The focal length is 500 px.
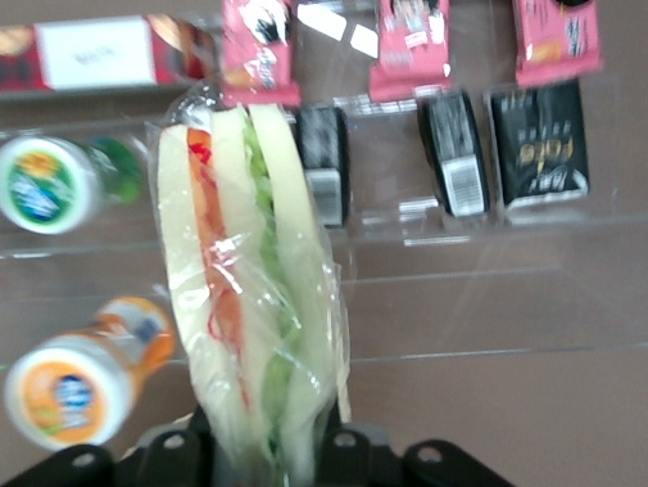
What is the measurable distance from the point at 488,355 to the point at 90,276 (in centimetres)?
35.5

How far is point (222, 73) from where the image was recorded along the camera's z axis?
1.232 feet

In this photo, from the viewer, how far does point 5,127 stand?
0.42 metres

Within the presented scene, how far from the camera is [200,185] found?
0.426ft

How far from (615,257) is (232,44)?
35.8cm

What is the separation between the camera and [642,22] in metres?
0.39

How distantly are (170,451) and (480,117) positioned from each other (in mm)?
285

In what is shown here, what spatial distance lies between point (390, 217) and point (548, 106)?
165 millimetres

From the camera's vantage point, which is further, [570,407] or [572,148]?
[570,407]

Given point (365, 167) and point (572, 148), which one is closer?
point (572, 148)

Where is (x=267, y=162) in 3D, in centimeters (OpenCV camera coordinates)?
(-1.6, -2.2, 13.4)

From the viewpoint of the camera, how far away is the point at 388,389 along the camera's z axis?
1.533 feet

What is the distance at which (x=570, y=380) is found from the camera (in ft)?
1.49

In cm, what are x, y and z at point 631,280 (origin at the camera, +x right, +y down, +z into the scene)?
(26.3, 3.2, 43.0)

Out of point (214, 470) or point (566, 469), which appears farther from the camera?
point (566, 469)

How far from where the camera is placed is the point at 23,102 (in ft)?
1.35

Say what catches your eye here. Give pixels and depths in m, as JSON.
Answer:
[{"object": "sandwich", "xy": [252, 305], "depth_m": 0.124}]

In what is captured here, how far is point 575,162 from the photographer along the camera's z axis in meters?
0.30
